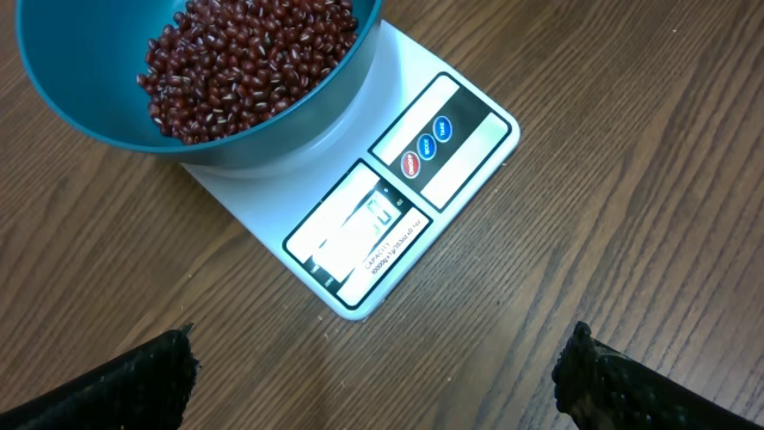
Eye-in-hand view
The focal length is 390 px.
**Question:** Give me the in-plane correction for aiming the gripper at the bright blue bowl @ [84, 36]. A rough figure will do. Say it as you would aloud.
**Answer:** Left fifteen centimetres / up seven centimetres.

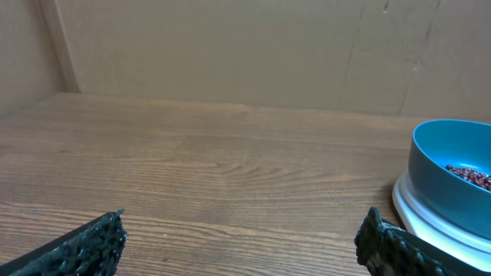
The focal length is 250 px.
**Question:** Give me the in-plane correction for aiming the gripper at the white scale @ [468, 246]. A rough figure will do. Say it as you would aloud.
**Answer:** Right twenty-three centimetres / down fourteen centimetres.

